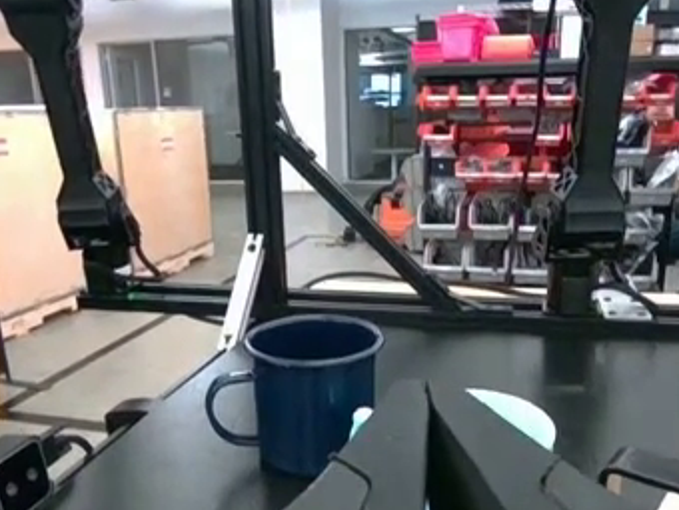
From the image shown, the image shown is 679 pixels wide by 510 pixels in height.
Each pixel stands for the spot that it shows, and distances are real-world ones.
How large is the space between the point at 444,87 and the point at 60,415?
185.0 centimetres

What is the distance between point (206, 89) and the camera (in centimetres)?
469.5

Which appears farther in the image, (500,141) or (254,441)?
(500,141)

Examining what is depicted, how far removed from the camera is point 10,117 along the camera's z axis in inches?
119.80

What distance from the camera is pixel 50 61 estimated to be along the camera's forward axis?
28.18 inches

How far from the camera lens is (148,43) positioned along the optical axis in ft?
15.543

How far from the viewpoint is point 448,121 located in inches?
86.34

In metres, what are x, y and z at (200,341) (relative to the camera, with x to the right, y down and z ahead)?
(-0.688, 0.431, 3.210)

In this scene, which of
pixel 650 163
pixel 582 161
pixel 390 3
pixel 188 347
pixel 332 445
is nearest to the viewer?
pixel 332 445

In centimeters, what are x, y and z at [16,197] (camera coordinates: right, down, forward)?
(-149.7, -26.5, 304.6)

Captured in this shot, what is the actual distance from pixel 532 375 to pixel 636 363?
0.110m

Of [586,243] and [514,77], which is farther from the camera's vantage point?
[514,77]

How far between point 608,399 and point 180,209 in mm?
3350

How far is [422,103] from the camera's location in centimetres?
217.0

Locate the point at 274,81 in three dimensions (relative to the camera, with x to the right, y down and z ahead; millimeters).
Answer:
(-71, -191, 726)

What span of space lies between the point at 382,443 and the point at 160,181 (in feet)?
12.035

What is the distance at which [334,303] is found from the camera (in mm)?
802

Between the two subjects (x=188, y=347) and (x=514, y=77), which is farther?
(x=188, y=347)

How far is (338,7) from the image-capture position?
15.199 feet

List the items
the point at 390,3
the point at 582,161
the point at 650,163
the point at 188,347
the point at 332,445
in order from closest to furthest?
1. the point at 332,445
2. the point at 582,161
3. the point at 650,163
4. the point at 188,347
5. the point at 390,3

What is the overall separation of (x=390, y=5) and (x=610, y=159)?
426.3 cm

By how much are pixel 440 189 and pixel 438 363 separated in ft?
5.476

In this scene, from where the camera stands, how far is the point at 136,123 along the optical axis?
348.0cm
